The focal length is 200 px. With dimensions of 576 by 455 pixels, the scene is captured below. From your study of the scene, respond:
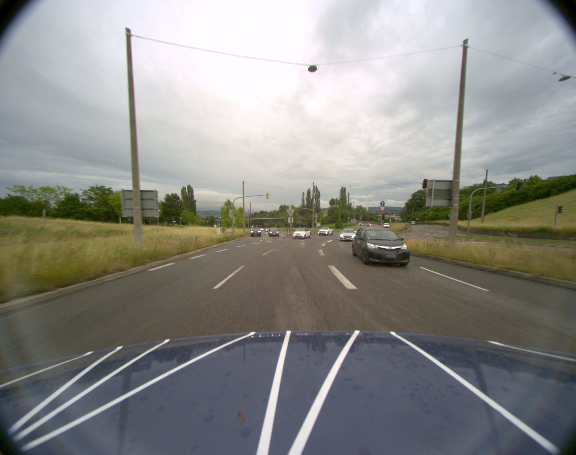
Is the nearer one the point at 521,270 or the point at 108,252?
the point at 521,270

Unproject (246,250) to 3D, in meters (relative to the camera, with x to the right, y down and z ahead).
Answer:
(-3.11, 1.52, 14.71)

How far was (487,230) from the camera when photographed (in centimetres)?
3267

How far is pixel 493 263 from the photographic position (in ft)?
25.7

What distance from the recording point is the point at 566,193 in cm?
3832

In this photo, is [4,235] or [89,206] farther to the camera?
[89,206]

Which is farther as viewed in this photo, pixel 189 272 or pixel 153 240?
pixel 153 240

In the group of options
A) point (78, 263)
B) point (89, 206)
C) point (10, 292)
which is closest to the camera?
point (10, 292)

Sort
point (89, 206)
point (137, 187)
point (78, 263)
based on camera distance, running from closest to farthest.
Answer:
point (78, 263) < point (137, 187) < point (89, 206)

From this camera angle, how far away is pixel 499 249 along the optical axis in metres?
8.71

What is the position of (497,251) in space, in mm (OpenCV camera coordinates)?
(9073, 928, 8809)

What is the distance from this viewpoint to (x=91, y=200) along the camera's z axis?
2305 inches

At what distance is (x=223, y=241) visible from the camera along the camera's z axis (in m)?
20.6

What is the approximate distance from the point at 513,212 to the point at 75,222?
72420 millimetres

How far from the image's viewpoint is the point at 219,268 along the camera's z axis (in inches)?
328

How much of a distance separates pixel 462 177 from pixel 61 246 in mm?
20536

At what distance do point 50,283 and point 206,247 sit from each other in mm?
10517

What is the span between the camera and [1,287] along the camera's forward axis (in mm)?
4659

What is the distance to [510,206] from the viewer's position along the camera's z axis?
1865 inches

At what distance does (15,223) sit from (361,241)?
99.9 ft

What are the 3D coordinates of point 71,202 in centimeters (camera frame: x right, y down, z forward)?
(-5503, -698, 5101)

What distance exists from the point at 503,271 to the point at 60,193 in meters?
32.6

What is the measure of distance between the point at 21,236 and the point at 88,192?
54.7 meters
